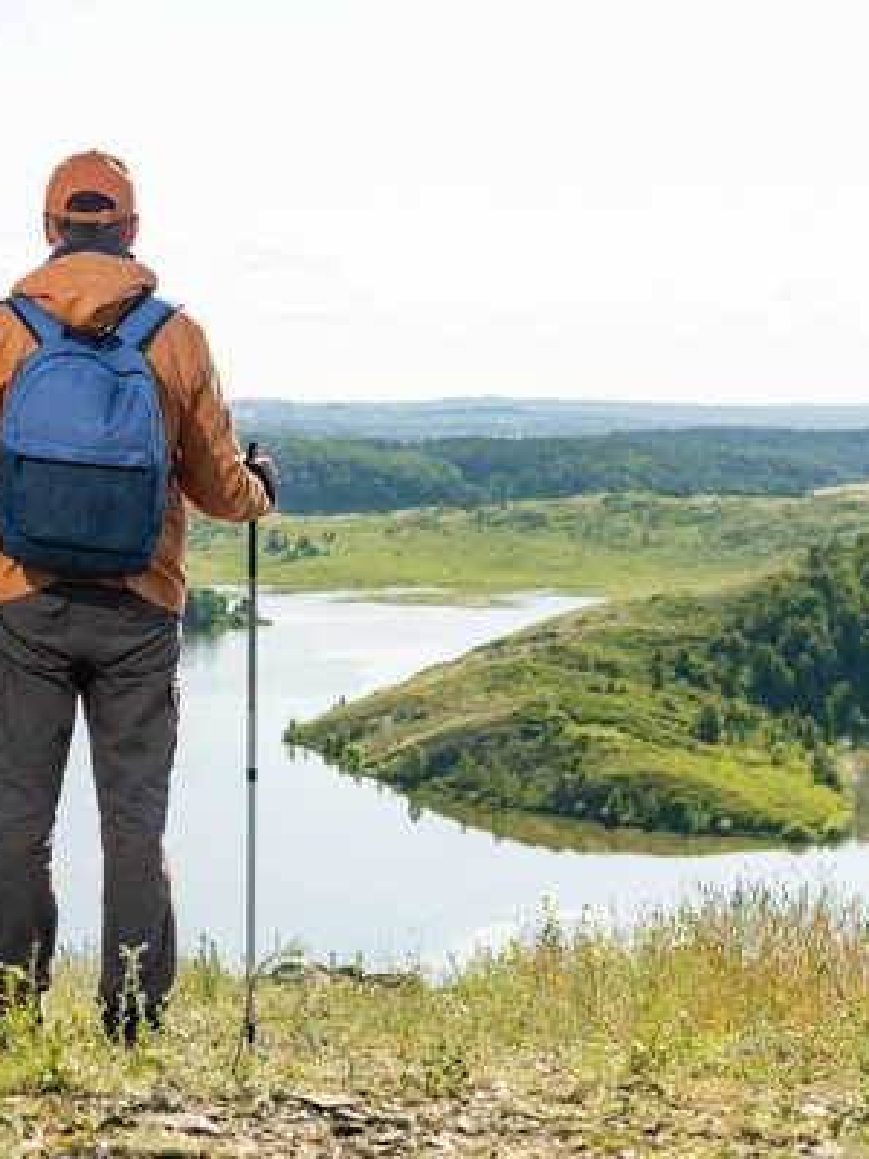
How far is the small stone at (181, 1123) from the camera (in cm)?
417.2
